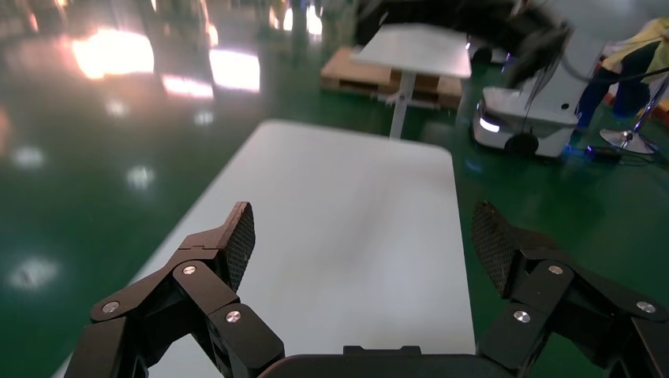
Q1. In the actual world, point (505,148) is how far from point (625,212) in m?
A1. 0.77 metres

Q2. Range to point (505,148) in m?
A2. 2.37 metres

Q3. Point (500,119) closer than 1 metre to the lens? Write 1 for yes and 0 for no.
A3. 0

